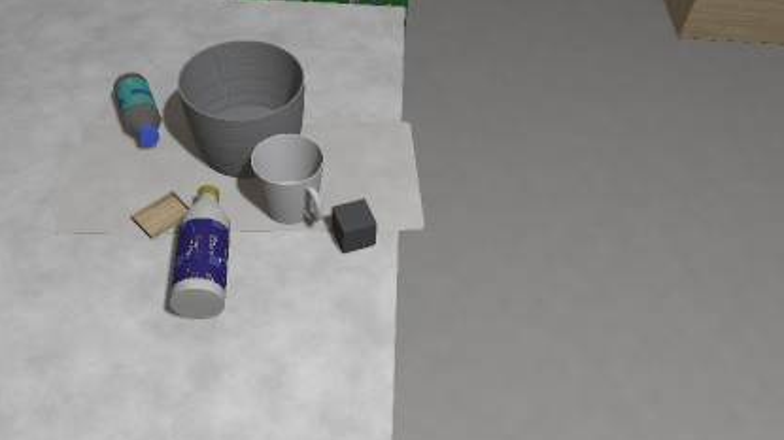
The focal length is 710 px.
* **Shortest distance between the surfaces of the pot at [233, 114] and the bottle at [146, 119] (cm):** 4.8
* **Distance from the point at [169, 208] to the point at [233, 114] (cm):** 20.9
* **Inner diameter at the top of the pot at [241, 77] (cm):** 17.2
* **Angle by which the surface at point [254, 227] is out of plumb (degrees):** 89
